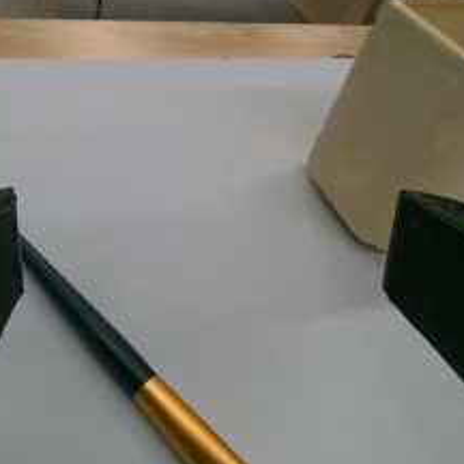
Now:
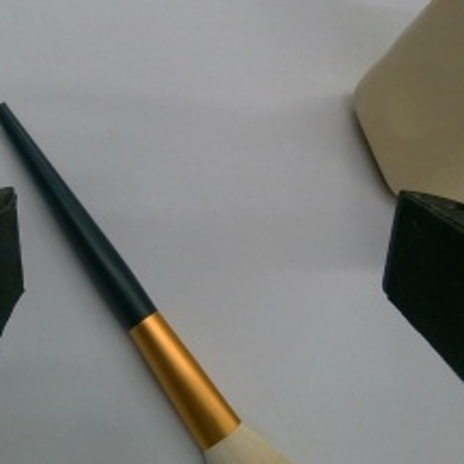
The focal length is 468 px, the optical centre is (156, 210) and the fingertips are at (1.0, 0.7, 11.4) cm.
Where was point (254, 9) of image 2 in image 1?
[207, 111]
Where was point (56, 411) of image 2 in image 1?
out of view
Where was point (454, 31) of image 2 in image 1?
[367, 97]
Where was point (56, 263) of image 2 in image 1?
[64, 347]
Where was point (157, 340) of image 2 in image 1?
[160, 402]
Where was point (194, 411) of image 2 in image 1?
[203, 463]
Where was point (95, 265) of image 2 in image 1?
[97, 343]
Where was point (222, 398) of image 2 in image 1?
[228, 448]
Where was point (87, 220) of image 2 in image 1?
[84, 305]
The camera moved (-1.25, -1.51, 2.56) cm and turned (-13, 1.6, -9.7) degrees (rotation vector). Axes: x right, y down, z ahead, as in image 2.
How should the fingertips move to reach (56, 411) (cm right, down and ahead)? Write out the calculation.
Match in image 1: out of view, so can't triangulate
Depth ≈ 15.2 cm
Right of the camera = (x − centre x) × depth ÷ focal length = (56 − 156) × 15.2 ÷ 468 = -3.2 cm
Down from the camera = (y − centre y) × depth ÷ focal length = (411 − 210) × 15.2 ÷ 468 = 6.5 cm
Offset = (right, down, depth) − fingertips = (-3.2, 6.5, 15.2) − (1.0, 0.7, 11.4) = (-4.2, 5.8, 3.8) cm
If I closed now, would that point be between the fingertips? no
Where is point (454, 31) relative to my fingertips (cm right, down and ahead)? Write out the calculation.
Match in image 1: (367, 97)
Lens distortion: small
With the camera's turn undone = (367, 97) rotated by (13, -1.6, 9.7) degrees = (393, 19)
Parallax in x = 393 − 454 = -61 px
Pixels from centre = 393 − 156 = 237 px
Depth = (focal length × move right − pixels from centre × move ahead) ÷ parallax = (468 × (-1.25) − 237 × 2.56) ÷ (-61) = (-585 − 606.72) ÷ (-61) = -1191.72 ÷ (-61) = 19.5 cm
Right of the camera ≈ 12.5 cm
Down from the camera ≈ -7.6 cm
Offset = (right, down, depth) − fingertips = (12.5, -7.6, 19.5) − (1.0, 0.7, 11.4) = (11.5, -8.3, 8.1) cm
If I closed now, would that point be between the fingertips? no
